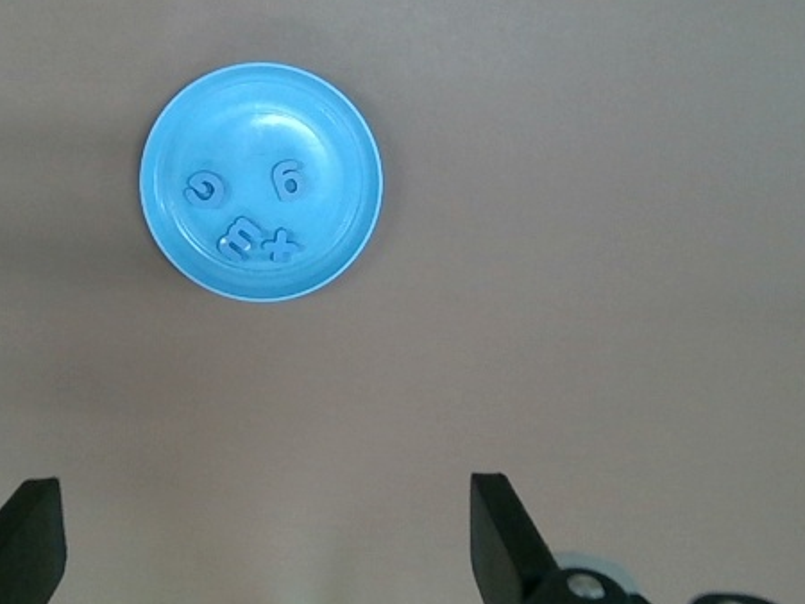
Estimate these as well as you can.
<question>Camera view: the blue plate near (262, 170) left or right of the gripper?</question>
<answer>left</answer>
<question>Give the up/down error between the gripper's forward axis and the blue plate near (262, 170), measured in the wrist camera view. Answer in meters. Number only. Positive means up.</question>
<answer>0.065</answer>
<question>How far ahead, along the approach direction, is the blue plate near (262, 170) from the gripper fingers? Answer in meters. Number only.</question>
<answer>0.428</answer>
